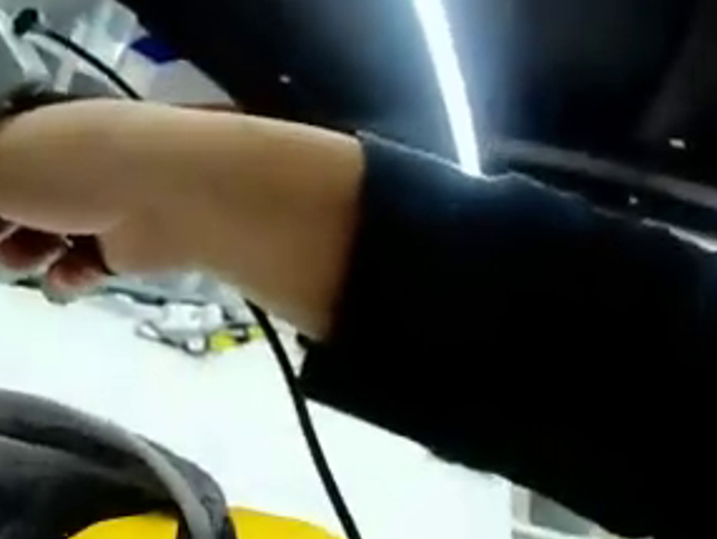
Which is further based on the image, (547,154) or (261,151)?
(547,154)

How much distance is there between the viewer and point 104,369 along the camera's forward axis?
0.660m

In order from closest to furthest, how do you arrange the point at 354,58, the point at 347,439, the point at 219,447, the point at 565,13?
the point at 219,447, the point at 347,439, the point at 565,13, the point at 354,58

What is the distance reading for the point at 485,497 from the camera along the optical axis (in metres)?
0.611

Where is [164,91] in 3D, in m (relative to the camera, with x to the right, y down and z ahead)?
(-1.515, -1.468, 3.977)

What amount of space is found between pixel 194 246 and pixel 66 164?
0.047 metres

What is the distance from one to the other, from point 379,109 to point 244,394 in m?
4.330

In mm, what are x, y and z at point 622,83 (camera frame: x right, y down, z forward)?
(2036, -1295, 3434)

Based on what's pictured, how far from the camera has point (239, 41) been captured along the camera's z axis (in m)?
3.775

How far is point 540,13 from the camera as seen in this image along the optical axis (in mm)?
2968

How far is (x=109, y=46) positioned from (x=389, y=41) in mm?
1975

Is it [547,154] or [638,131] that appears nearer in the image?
[638,131]

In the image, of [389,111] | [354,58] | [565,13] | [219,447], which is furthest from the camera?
[389,111]

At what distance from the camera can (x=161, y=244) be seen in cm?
16.1

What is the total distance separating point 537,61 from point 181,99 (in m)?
2.885

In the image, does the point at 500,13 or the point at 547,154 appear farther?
the point at 547,154

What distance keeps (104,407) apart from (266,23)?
355.7cm

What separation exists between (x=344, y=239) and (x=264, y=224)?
23 millimetres

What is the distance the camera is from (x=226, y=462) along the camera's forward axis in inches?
18.94

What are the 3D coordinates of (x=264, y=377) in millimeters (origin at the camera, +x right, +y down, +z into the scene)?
(-178, 209, 1016)

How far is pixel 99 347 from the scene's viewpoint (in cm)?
78.7

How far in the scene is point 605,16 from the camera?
2.788m

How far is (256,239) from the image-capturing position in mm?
148
